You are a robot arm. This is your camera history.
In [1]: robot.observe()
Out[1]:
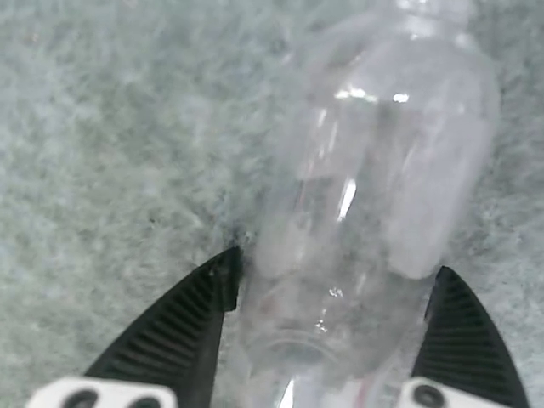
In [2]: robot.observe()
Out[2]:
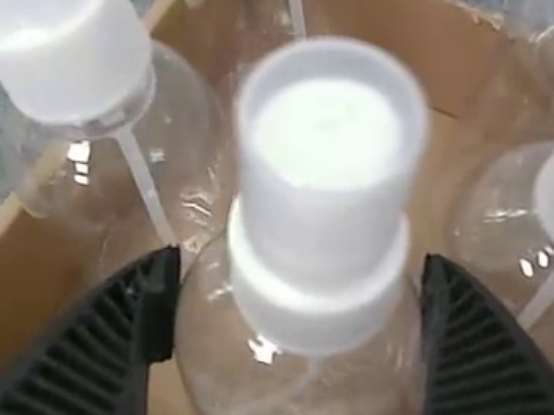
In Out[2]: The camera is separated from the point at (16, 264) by 21.1 centimeters.
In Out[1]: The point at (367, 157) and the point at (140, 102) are 7.3 centimeters apart.
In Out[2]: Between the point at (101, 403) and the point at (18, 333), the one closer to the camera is the point at (101, 403).
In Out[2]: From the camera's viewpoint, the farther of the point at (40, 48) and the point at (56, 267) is the point at (56, 267).
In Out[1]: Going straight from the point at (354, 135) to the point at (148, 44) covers 6.8 centimeters.
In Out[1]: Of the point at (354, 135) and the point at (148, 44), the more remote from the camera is the point at (354, 135).
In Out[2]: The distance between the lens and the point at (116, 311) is 11.7 centimeters.
